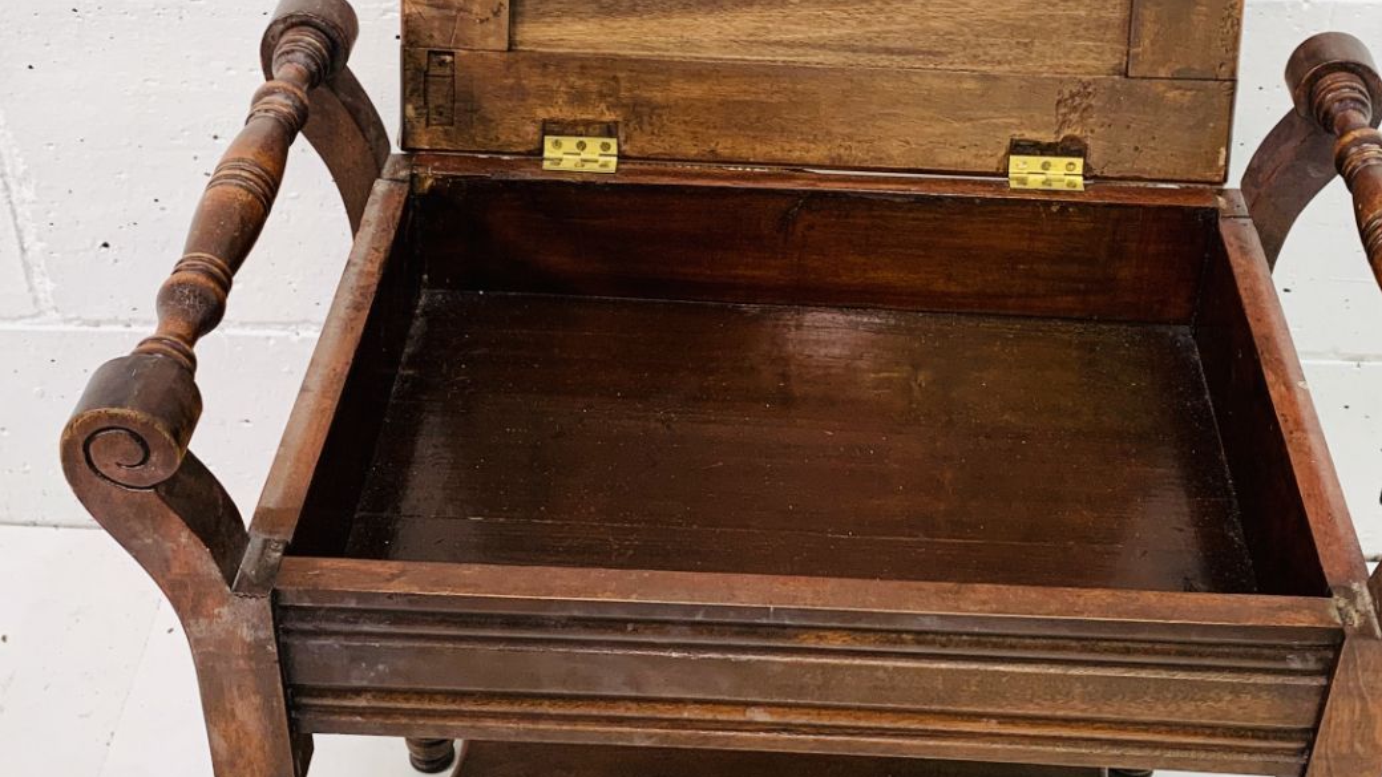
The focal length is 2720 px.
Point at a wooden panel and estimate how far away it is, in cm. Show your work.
Location: (811, 678)
Endpoints: (291, 655), (1324, 693)
Size in the image = sqrt((1324 - 291)^2 + (693 - 655)^2) = 1034 px
Actual size: about 40.3 cm
Distance from the camera = focal length * actual size / size in the image = 2720 * 40.3 / 1034 = 106.0 cm
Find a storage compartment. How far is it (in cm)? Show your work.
Location: (821, 385)
Endpoints: (355, 369), (1296, 400)
Size in the image = sqrt((1296 - 355)^2 + (400 - 369)^2) = 942 px
Actual size: about 43.9 cm
Distance from the camera = focal length * actual size / size in the image = 2720 * 43.9 / 942 = 126.8 cm
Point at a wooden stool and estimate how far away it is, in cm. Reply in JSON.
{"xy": [816, 322], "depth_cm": 132.5}
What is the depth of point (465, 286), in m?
1.328
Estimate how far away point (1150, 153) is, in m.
1.293
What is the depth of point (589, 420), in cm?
125.2
